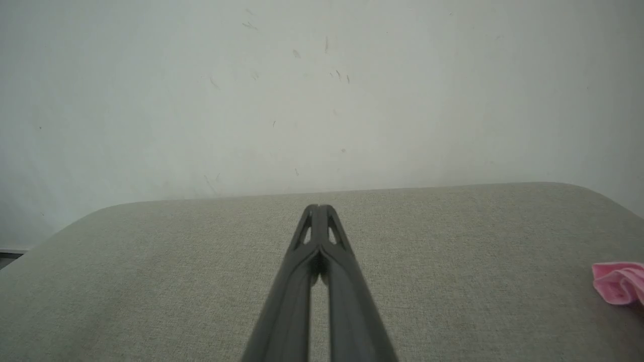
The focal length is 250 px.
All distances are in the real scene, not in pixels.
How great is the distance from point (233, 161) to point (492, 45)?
0.607 meters

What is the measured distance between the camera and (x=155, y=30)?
52.2 centimetres

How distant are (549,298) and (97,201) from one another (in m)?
1.152

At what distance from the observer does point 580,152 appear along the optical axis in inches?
19.13

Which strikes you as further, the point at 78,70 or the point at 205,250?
the point at 78,70

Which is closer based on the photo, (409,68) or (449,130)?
(409,68)

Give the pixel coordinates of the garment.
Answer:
[619,283]

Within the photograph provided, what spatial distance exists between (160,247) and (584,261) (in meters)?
0.545

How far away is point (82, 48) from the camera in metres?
0.572

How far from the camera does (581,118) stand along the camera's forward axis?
457mm

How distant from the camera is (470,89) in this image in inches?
18.50

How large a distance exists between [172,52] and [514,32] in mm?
677

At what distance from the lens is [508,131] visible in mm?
494

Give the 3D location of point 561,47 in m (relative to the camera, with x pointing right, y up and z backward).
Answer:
(0.422, 0.233, -0.410)

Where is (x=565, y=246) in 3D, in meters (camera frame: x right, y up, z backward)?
(0.288, -0.078, -0.279)

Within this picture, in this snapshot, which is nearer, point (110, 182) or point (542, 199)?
point (542, 199)

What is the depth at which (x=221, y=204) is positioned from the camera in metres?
0.499

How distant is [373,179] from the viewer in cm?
59.9
